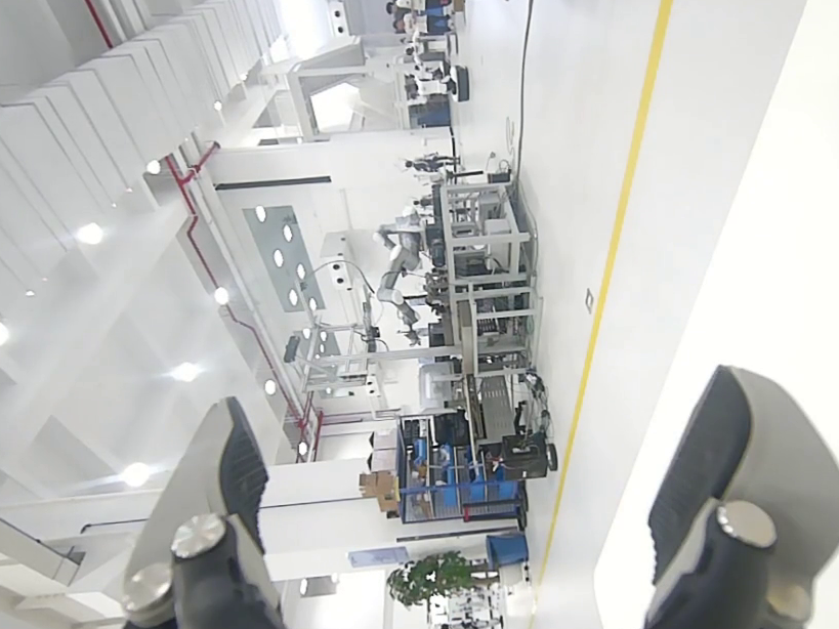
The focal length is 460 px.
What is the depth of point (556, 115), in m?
3.065
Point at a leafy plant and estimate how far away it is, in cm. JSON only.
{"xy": [443, 573], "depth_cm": 592.4}
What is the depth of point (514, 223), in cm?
405.7
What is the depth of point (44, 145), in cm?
302.4
